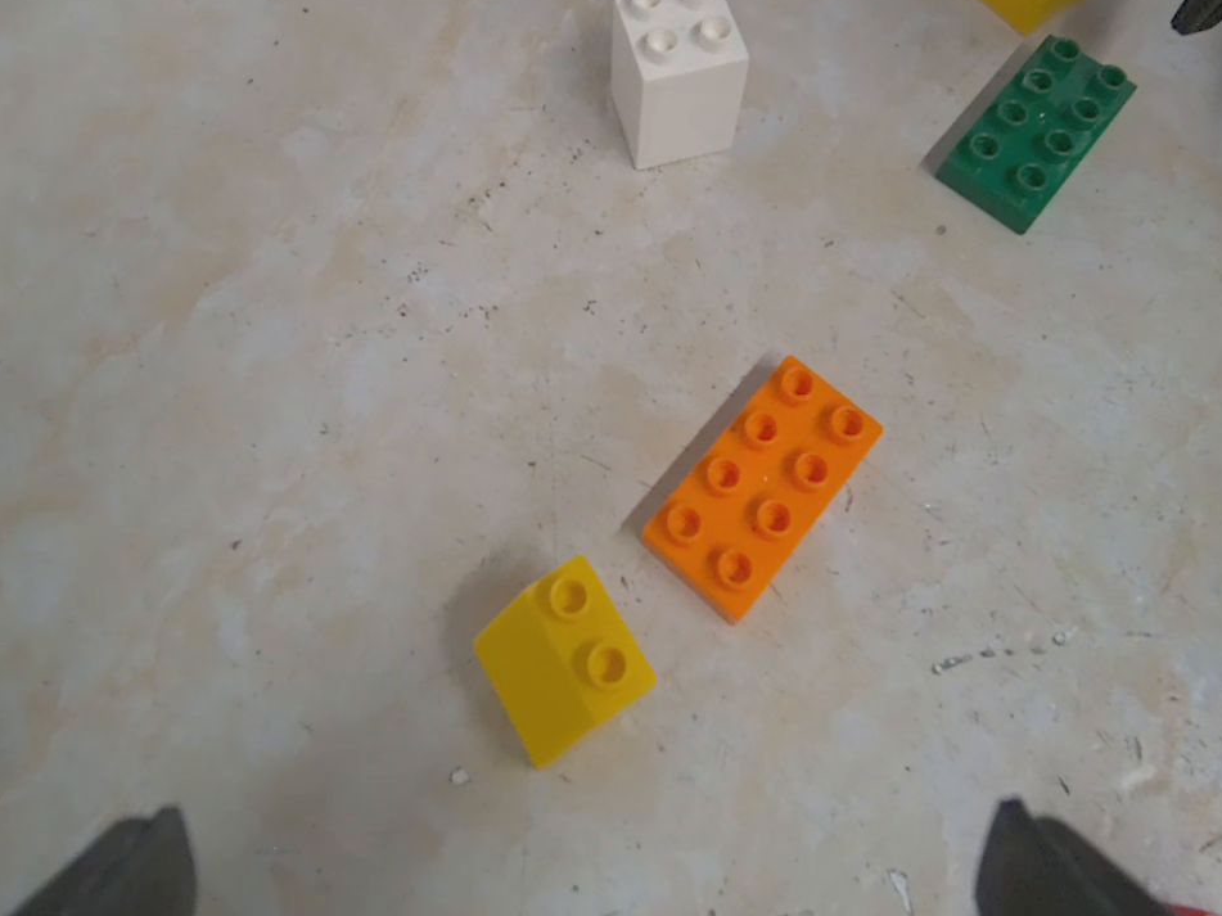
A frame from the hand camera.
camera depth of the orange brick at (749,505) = 21.8 cm
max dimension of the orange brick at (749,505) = 6.2 cm
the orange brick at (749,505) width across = 3.1 cm
